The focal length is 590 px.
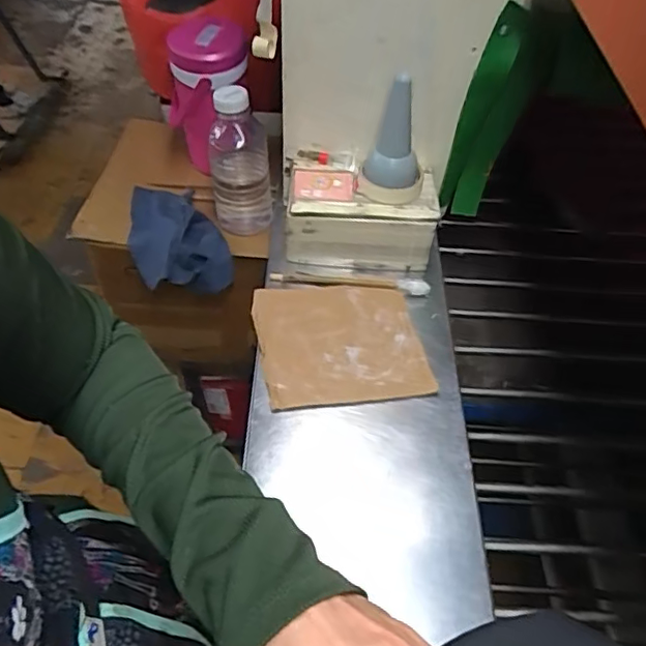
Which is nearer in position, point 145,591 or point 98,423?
point 98,423

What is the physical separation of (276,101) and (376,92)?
39.3 cm

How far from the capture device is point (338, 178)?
79.8 centimetres

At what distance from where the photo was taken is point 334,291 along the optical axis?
0.771 meters

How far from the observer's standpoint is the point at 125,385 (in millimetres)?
344

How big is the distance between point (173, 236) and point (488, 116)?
51.3cm

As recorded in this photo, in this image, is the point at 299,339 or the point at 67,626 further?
the point at 299,339

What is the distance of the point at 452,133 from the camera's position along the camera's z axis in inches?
32.41

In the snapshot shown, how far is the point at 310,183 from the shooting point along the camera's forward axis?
80.3 cm

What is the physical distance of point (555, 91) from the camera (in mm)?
689

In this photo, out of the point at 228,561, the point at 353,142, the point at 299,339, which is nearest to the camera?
the point at 228,561

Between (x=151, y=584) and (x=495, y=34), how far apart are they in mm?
670

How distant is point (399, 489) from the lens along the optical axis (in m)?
0.610

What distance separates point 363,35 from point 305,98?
0.381 ft

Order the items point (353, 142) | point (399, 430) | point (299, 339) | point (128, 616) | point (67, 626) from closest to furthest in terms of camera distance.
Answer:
point (67, 626) < point (128, 616) < point (399, 430) < point (299, 339) < point (353, 142)

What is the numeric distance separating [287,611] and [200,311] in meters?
0.881

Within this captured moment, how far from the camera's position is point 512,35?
2.246 feet

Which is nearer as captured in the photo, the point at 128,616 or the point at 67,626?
the point at 67,626

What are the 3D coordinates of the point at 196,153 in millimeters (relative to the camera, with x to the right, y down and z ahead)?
(-228, -304, 1056)

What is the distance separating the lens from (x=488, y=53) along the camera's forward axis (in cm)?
70.6

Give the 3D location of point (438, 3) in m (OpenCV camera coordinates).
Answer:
(0.128, -0.355, 0.654)

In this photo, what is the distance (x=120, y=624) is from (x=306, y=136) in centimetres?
65.3

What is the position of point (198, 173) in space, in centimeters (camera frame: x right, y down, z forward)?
(-22.9, -27.5, 108.0)
